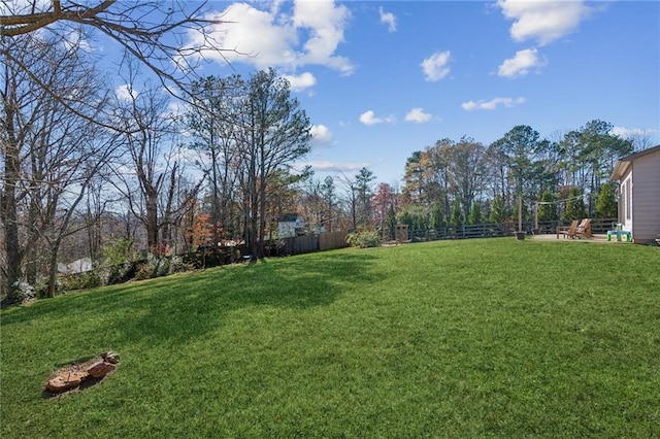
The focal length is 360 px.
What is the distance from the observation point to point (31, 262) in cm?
949

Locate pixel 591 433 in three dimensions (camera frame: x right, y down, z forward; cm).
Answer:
(170, 139, 234)

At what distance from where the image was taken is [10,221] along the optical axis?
7.24m

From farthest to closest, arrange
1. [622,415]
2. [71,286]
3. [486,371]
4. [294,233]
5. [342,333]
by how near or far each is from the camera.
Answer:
[294,233] → [71,286] → [342,333] → [486,371] → [622,415]

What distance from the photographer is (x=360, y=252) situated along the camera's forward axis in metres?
11.6

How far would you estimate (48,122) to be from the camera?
8.08 m

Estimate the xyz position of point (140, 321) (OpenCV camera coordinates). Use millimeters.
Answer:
(-2807, 1507, 5320)

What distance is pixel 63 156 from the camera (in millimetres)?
7824

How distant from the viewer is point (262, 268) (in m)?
9.91

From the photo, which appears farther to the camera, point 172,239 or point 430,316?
point 172,239

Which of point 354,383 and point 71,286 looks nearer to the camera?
point 354,383

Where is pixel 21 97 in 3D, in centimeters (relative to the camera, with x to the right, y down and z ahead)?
(-517, -204, 600)

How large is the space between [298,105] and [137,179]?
7.71 meters

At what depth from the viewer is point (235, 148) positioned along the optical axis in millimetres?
16656

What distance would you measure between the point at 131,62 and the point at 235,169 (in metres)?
16.7

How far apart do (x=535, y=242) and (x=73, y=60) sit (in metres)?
10.6

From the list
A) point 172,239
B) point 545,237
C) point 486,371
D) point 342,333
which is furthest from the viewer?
point 172,239

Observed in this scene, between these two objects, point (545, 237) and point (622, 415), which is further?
point (545, 237)

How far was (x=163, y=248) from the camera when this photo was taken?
1534 cm

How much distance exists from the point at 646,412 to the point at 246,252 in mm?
14920

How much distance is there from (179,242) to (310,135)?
9.83 metres

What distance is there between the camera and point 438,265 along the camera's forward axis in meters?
7.26

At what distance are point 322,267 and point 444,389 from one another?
238 inches
